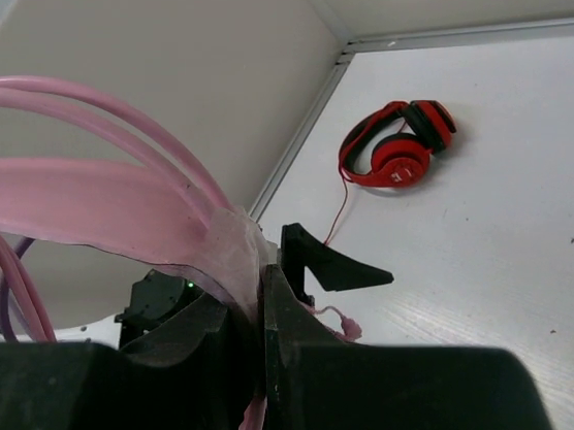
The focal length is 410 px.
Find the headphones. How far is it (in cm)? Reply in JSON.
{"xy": [401, 157], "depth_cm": 61.0}
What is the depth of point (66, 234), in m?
0.10
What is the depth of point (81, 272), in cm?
77.5
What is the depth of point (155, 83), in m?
0.75
